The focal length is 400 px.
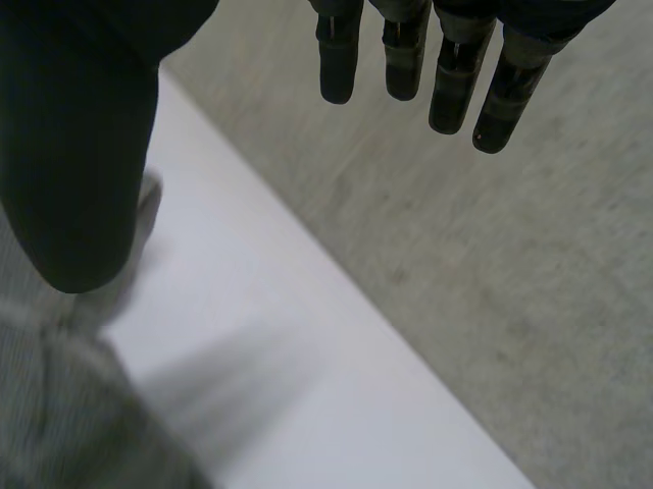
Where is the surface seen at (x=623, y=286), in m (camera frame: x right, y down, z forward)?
(0.417, 0.063, 0.552)

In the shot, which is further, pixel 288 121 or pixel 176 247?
pixel 288 121

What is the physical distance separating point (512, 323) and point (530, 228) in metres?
0.15

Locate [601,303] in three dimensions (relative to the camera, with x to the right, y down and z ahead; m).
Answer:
(0.395, 0.088, 0.565)

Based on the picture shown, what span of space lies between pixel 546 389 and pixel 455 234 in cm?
27.2

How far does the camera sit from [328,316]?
0.59 m

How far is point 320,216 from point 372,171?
5.00 inches

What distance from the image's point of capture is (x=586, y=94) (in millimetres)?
547

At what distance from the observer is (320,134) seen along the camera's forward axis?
2.380 feet

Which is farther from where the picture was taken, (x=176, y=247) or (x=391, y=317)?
(x=391, y=317)

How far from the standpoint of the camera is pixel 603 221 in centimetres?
55.4

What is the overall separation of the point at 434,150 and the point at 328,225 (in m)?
0.23

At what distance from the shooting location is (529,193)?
59.0cm

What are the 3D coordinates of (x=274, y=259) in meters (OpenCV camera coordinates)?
(-0.072, 0.027, 0.608)

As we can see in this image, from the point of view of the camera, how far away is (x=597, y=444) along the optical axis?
58.7cm

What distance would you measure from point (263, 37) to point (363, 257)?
45.6 centimetres

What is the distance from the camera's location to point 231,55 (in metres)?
0.79

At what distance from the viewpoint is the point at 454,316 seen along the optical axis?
2.155 ft

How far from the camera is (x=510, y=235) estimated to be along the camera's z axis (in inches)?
23.91

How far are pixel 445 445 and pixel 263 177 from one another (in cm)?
54.7
